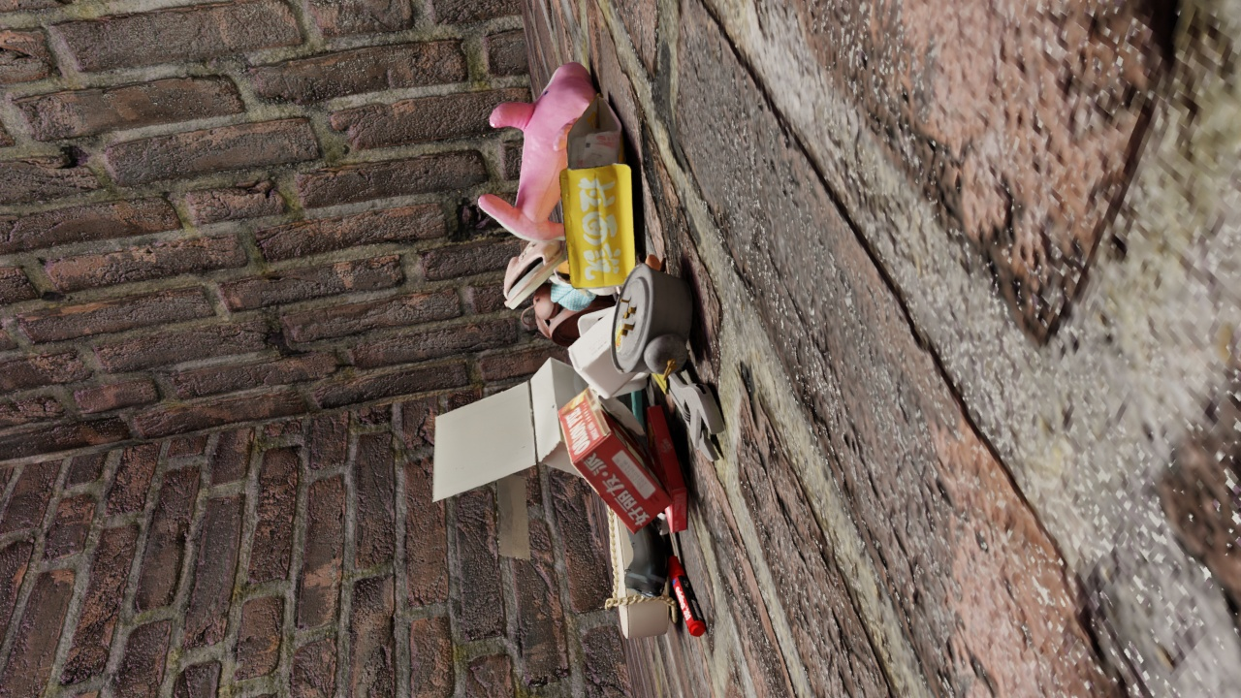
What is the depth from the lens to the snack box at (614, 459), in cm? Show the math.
Edges: (563, 405), (656, 517)
Physical size across the view ≈ 17.6 cm
Apparent size = sqrt((656 - 563)^2 + (517 - 405)^2) = 146 px
Focal length ≈ 890 px
Depth = focal length * physical size / apparent size = 890 * 17.6 / 146 = 107.3 cm
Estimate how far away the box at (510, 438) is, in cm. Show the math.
Edges: (433, 474), (581, 475)
Physical size across the view ≈ 21.1 cm
Apparent size = sqrt((581 - 433)^2 + (475 - 474)^2) = 148 px
Depth = focal length * physical size / apparent size = 890 * 21.1 / 148 = 126.9 cm
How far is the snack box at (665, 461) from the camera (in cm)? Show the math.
Edges: (655, 405), (682, 531)
Physical size across the view ≈ 15.9 cm
Apparent size = sqrt((682 - 655)^2 + (531 - 405)^2) = 129 px
Depth = focal length * physical size / apparent size = 890 * 15.9 / 129 = 109.7 cm
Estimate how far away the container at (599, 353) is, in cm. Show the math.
Edges: (584, 315), (623, 394)
Physical size across the view ≈ 12.2 cm
Apparent size = sqrt((623 - 584)^2 + (394 - 315)^2) = 88 px
Depth = focal length * physical size / apparent size = 890 * 12.2 / 88 = 123.4 cm
